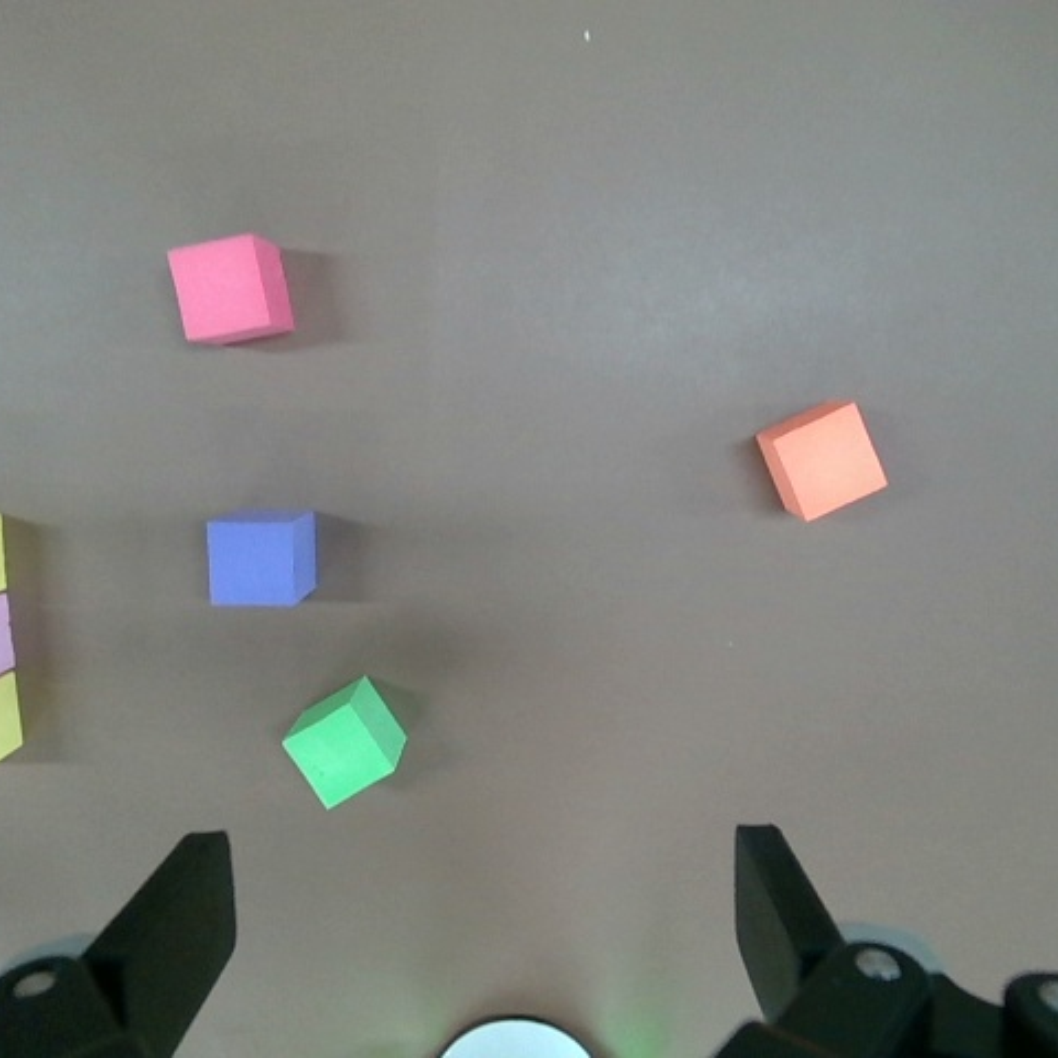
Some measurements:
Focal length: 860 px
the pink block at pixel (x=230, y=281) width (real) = 7.2 cm
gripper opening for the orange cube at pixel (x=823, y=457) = 6.6 cm
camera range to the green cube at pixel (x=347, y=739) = 60.9 cm
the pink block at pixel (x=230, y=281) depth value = 56.0 cm
